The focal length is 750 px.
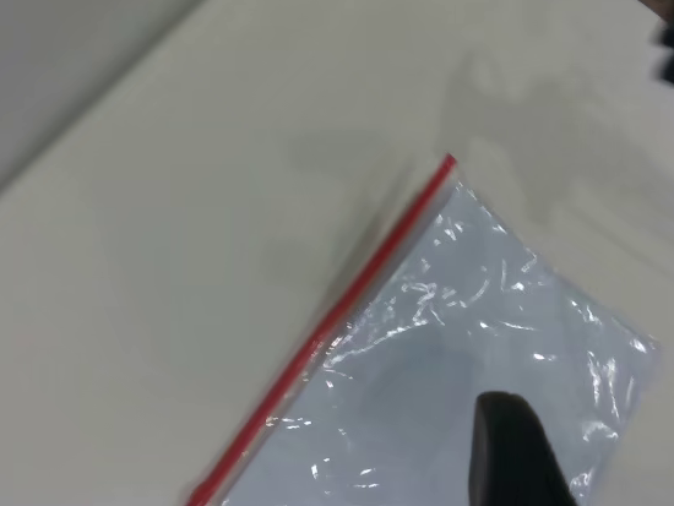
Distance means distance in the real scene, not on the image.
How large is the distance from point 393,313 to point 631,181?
248 mm

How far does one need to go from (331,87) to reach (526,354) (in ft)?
0.838

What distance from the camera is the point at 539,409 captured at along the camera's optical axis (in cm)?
54.8

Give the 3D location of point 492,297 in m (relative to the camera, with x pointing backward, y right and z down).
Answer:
(-0.573, 0.118, 0.034)

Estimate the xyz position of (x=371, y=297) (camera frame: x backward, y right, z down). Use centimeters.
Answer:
(-54.3, 2.5, 3.2)

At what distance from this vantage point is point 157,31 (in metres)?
0.566

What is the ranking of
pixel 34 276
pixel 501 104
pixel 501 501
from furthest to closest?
pixel 501 104, pixel 34 276, pixel 501 501

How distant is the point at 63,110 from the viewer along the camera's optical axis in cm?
53.3

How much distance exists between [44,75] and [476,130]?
32.7 centimetres

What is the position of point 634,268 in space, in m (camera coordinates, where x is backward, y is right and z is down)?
(-0.607, 0.238, 0.013)

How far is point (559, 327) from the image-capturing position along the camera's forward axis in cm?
57.6

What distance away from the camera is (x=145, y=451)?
0.472 meters

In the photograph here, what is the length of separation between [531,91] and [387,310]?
240 mm

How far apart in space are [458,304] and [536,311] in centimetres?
6.3

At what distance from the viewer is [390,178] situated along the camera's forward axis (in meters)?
0.584

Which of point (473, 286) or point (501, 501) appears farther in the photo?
point (473, 286)

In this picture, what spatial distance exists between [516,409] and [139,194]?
1.477ft

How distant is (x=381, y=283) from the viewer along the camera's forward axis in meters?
0.548

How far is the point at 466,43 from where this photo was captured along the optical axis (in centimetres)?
64.3

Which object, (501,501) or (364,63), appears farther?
(364,63)

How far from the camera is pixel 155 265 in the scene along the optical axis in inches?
20.21

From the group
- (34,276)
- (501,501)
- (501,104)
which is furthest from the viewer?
(501,104)

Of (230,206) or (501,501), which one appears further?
(230,206)
